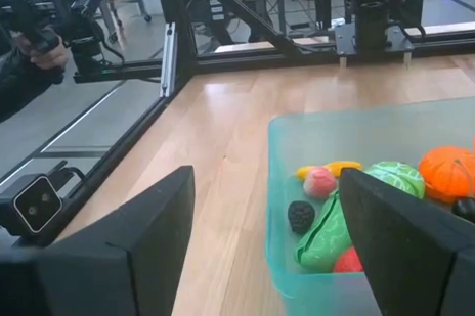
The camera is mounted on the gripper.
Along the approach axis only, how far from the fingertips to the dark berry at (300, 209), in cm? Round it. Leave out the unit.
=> 14
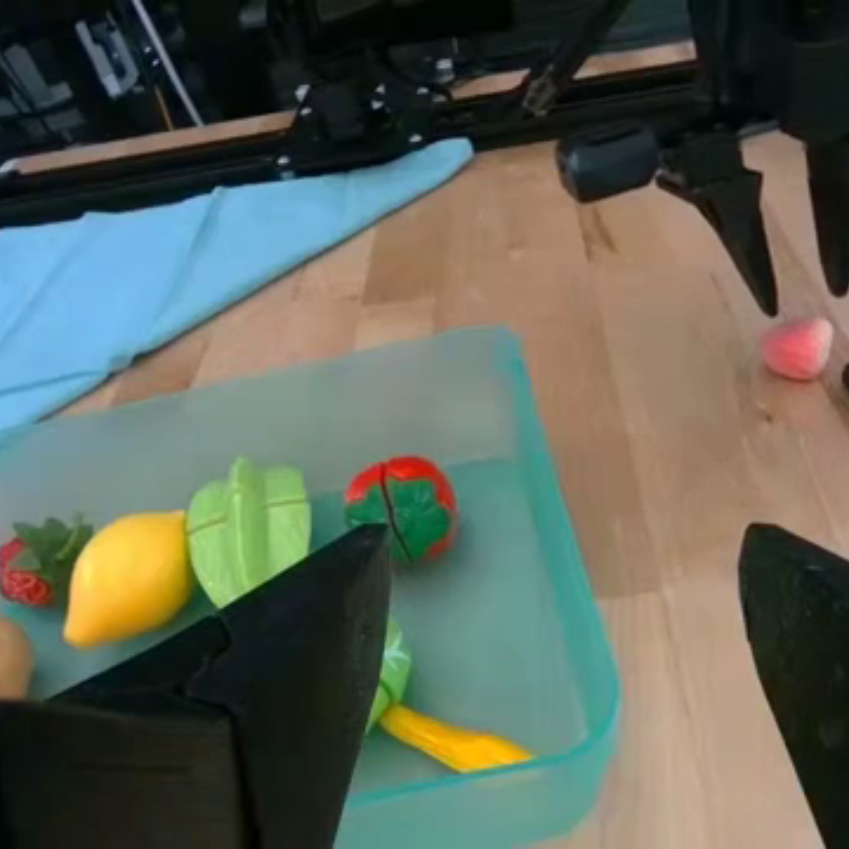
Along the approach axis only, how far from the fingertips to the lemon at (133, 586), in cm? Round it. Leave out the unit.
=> 15
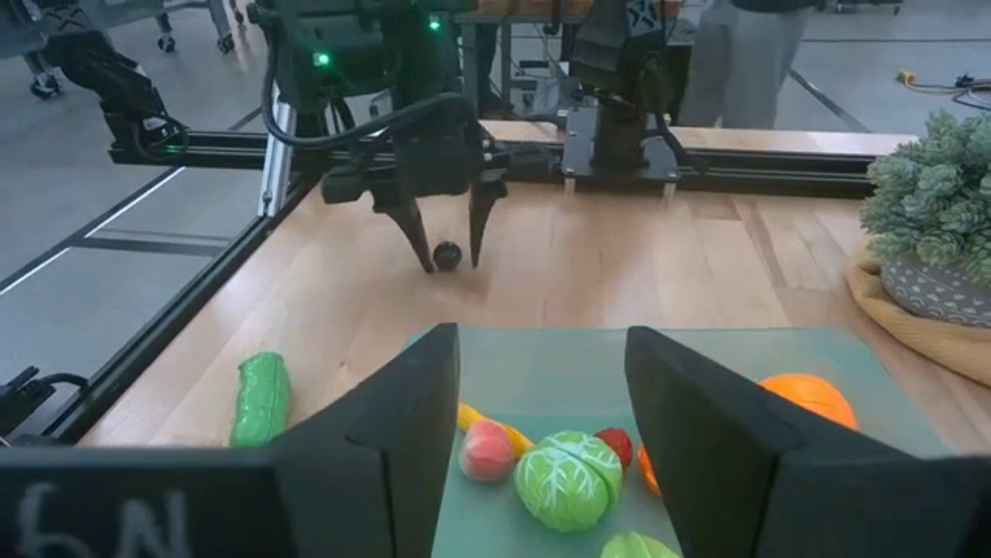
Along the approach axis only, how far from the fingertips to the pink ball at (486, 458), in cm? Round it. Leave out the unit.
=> 12
